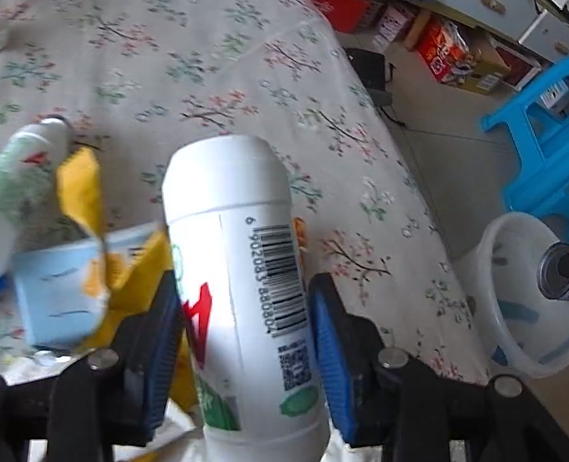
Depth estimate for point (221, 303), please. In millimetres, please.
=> 99
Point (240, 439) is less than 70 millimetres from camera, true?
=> no
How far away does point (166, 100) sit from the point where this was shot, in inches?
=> 10.9
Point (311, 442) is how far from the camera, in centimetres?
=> 9.9
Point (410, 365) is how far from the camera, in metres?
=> 0.080
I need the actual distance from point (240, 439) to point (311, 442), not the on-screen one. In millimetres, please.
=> 19
